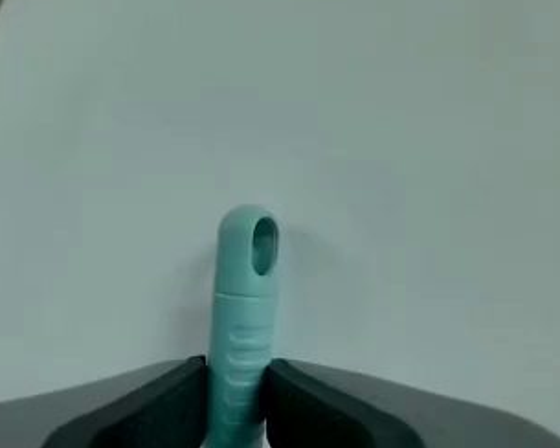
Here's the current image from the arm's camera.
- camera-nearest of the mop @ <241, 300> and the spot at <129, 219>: The mop @ <241, 300>
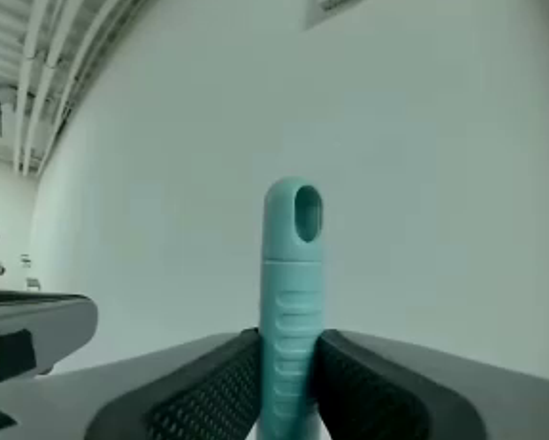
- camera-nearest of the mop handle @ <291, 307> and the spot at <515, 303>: The mop handle @ <291, 307>
